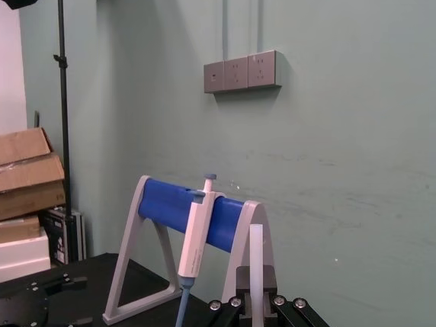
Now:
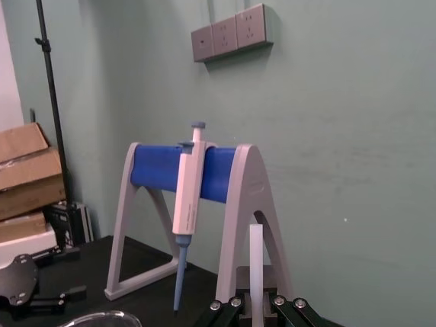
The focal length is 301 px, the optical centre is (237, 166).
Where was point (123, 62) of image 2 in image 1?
[134, 81]
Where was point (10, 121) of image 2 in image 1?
[13, 121]
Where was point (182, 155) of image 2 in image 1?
[193, 203]
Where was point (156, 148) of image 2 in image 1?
[166, 186]
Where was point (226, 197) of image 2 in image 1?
[230, 247]
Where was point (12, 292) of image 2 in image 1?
[24, 321]
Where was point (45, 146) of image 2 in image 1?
[47, 151]
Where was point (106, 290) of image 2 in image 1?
[104, 315]
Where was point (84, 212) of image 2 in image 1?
[80, 220]
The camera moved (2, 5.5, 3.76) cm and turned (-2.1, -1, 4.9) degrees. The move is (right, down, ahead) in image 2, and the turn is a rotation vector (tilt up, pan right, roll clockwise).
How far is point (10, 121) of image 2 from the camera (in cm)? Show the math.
In image 1: (13, 121)
Lens distortion: small
Without the rotation = (13, 121) rotated by (2.1, 1, -4.9) degrees = (17, 129)
Disparity in y = 129 - 121 = 8 px, too small to triangulate
Depth by eye ≈ 224.4 cm
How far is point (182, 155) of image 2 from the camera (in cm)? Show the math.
In image 1: (193, 203)
Lens distortion: small
Without the rotation = (193, 203) rotated by (2.1, 1, -4.9) degrees = (201, 195)
Disparity in y = 195 - 155 = 40 px
Pixels from centre = 195 - 166 = 29 px
Depth = (focal length · move down - pixels from centre · move ahead) / disparity = (301 · 5.5 - 29 · 3.76) / 40 = (1655.5 - 109.04) / 40 = 1546.46 / 40 = 38.7 cm
